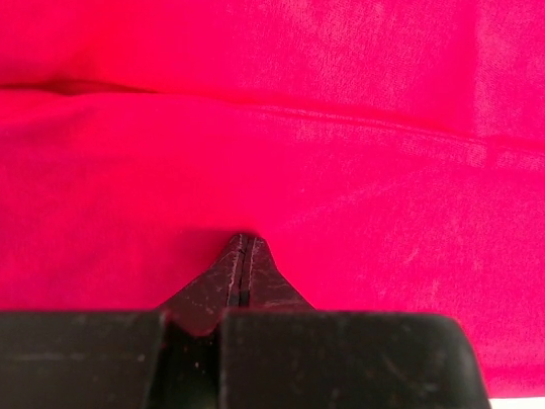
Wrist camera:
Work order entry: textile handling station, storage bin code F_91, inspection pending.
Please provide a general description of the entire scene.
A bright pinkish-red fabric fills nearly the whole view, with a fold or seam running across its upper part. The dark jaws of a gripper enter from the bottom edge, with their tips close together over the fabric. A small patch of white is visible in the lower right corner.
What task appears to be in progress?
The gripper appears to be handling or manipulating a piece of fabric.
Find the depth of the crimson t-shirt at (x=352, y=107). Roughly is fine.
About 14 centimetres
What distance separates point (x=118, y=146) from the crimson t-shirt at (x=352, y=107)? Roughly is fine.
About 8 centimetres
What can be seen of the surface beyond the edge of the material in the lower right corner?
A small patch of white surface
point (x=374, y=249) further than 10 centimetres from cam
Yes
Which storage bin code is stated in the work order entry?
F_91
